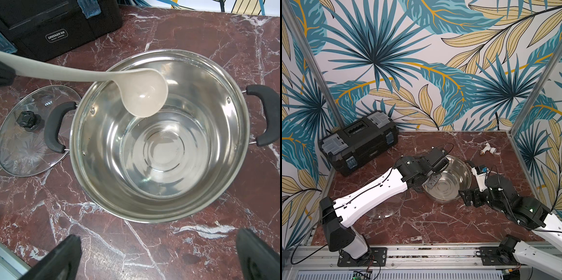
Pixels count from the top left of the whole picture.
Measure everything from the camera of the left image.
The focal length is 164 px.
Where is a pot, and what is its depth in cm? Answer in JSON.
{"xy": [94, 156], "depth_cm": 27.9}
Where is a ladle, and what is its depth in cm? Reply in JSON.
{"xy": [145, 95], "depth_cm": 29.7}
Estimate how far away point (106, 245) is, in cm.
29.9
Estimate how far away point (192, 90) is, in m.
0.303
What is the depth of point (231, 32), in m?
0.436
